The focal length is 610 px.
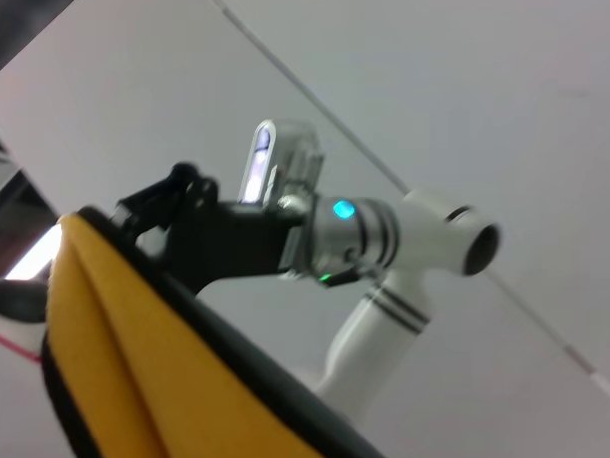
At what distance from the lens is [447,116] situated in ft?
2.609

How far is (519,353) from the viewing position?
728 millimetres

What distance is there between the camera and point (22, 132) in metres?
0.938

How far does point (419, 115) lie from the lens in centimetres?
80.4

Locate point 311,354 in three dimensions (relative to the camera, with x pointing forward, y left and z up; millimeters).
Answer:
(776, -8, -160)

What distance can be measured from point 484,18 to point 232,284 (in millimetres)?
484

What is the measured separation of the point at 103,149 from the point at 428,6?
502 mm

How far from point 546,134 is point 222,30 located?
47.1 cm

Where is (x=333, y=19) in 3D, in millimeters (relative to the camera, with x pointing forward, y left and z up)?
(854, -40, 292)

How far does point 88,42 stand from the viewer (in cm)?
93.7

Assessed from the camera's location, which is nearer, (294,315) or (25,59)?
(294,315)

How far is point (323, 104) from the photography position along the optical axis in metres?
0.839

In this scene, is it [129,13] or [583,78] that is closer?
[583,78]

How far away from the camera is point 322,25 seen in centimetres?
85.6

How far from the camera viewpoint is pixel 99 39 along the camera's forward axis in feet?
3.063

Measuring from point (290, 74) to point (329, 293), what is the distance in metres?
0.314

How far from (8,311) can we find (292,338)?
390 millimetres

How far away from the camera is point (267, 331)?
794mm

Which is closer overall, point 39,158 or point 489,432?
point 489,432

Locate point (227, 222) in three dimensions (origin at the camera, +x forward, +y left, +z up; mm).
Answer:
(353, 45, 4)

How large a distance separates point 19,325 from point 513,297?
54.5cm
